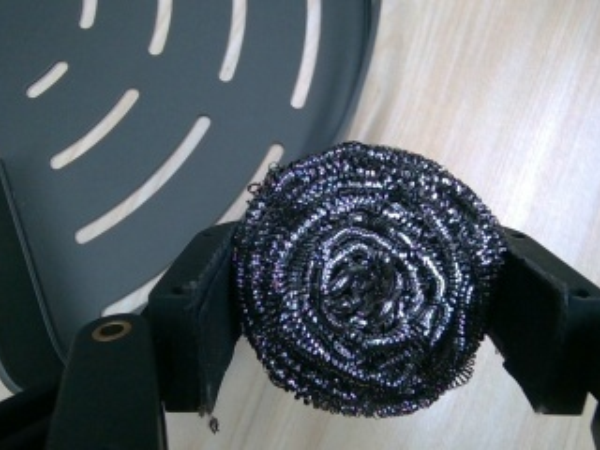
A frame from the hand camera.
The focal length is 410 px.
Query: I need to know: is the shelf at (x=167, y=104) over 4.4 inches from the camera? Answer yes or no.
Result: Yes.
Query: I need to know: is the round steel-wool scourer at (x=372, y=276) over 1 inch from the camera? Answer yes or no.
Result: Yes.
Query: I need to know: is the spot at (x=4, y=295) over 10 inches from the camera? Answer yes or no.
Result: No.
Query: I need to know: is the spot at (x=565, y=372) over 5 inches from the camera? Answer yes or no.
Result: No.
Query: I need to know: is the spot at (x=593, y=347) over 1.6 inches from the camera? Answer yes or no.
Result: Yes.
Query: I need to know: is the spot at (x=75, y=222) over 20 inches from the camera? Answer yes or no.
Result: No.
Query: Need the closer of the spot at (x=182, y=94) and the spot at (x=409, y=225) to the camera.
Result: The spot at (x=409, y=225).
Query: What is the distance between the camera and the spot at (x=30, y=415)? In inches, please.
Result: Roughly 2.5 inches.
